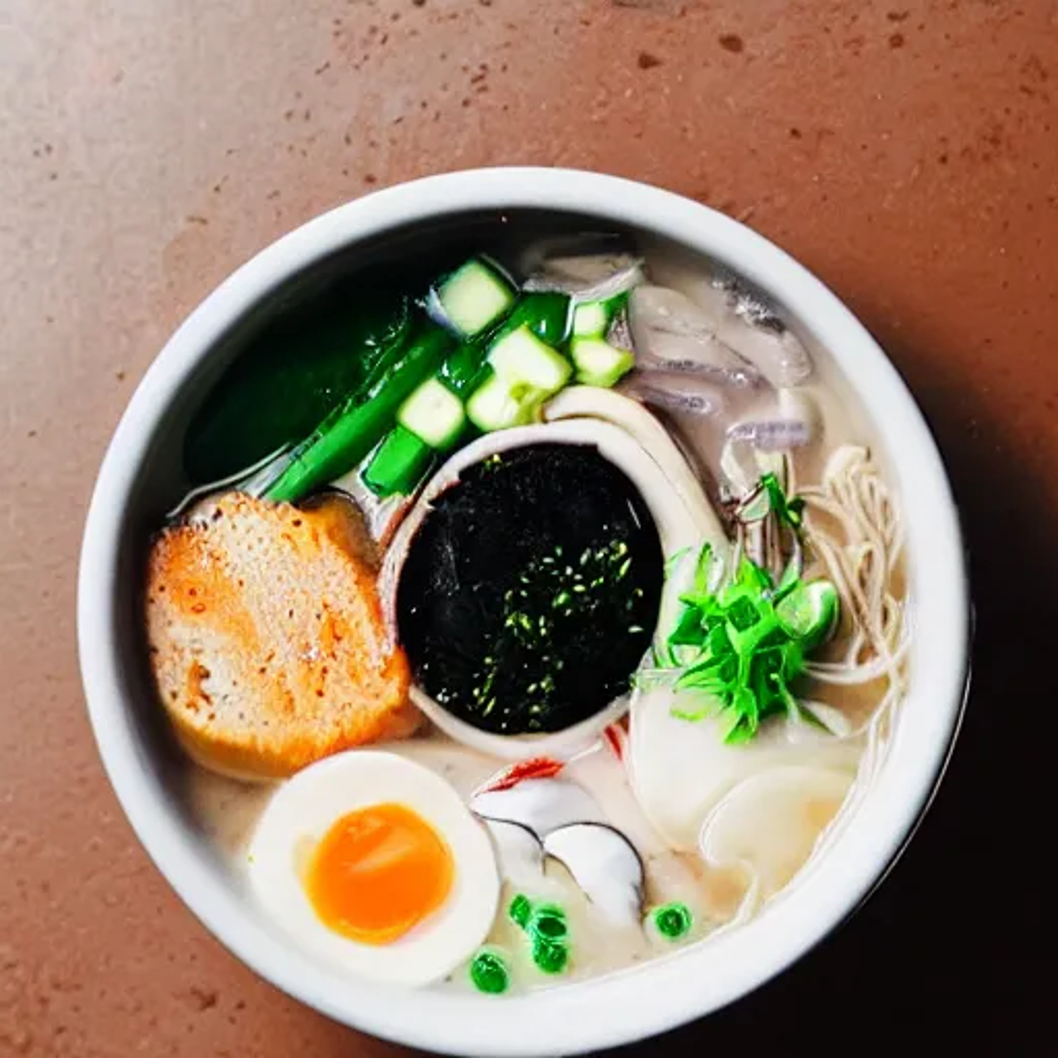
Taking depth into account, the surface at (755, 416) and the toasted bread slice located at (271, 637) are 102 mm apart.
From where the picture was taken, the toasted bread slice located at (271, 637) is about 519 mm away.
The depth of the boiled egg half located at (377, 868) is 520 mm.
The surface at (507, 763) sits 521 mm from the camera.
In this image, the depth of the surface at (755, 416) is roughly 522 mm.
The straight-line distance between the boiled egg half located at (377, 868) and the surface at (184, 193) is 148 mm.
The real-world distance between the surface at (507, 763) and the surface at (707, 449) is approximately 72 mm.
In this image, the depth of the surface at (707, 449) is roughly 524 mm.
